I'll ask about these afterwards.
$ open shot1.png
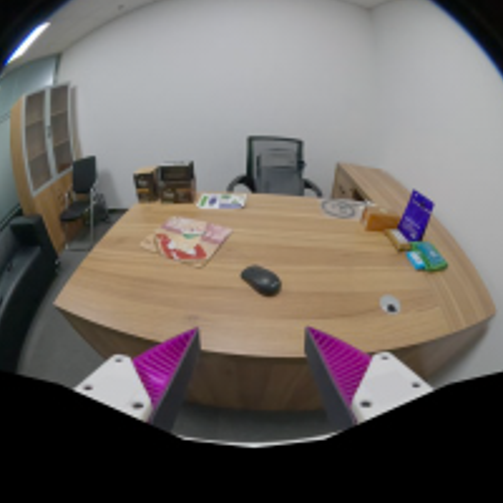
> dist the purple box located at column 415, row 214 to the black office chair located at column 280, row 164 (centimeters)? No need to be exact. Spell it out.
One hundred three centimetres
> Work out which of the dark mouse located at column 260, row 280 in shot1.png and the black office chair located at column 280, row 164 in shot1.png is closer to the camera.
The dark mouse
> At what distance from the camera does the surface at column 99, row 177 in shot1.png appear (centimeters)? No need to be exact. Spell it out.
Two hundred eight centimetres
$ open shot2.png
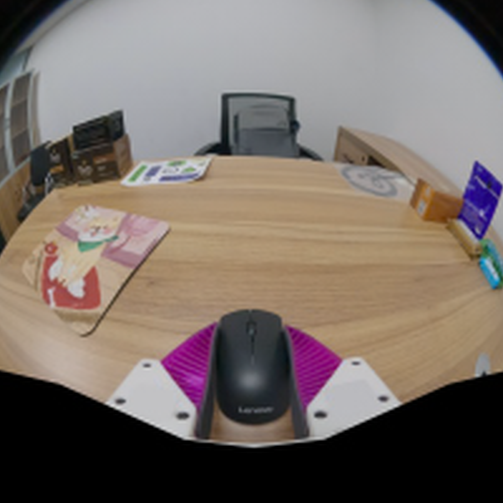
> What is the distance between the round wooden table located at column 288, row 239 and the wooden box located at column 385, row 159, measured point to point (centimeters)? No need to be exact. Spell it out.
Seventy-three centimetres
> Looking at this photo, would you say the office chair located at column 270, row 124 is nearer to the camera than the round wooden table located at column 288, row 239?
No
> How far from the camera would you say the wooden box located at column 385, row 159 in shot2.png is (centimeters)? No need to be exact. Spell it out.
Seventy-one centimetres
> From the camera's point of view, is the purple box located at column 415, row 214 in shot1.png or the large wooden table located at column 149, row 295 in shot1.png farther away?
The purple box
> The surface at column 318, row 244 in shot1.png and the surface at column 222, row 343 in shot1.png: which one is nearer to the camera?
The surface at column 222, row 343 in shot1.png
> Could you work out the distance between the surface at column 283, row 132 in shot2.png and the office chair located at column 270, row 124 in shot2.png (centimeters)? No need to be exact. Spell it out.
Eight centimetres
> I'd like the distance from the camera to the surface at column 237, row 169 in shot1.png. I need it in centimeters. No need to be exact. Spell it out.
Two hundred one centimetres
